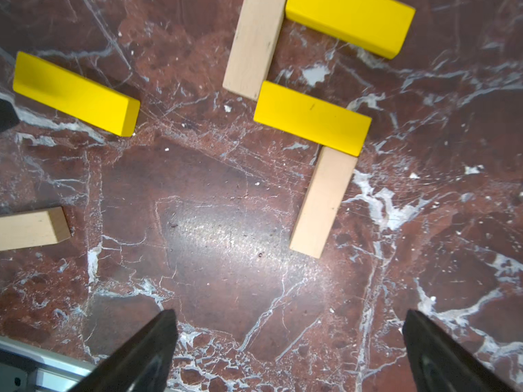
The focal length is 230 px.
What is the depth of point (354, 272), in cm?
22.4
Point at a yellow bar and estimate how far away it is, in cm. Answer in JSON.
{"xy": [290, 111], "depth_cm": 18.3}
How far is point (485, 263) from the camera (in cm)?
22.0
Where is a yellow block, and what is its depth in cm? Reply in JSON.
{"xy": [55, 86], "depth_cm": 18.2}
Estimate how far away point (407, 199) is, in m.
0.210
